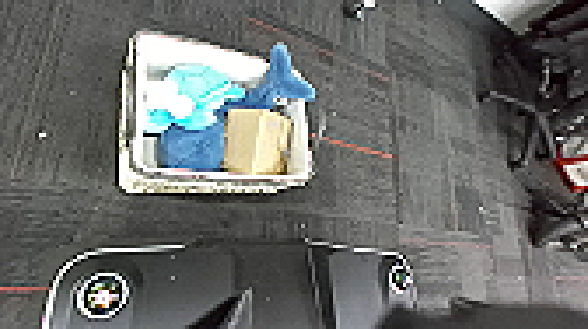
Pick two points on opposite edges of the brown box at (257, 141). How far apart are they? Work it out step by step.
Physical size ≈ 13.1 cm
Edge pixels: (257, 110), (257, 173)
Size in the image = 173 − 110 = 63 px
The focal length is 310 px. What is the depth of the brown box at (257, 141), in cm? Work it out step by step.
Distance = focal length × physical size / size in the image = 310 × 13.1 / 63 = 64.5 cm
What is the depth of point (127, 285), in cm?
40.7
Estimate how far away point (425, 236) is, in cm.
119.2
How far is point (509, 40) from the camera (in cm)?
191.9
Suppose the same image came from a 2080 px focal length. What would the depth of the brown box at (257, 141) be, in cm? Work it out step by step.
Distance = focal length × physical size / size in the image = 2080 × 13.1 / 63 = 432.5 cm
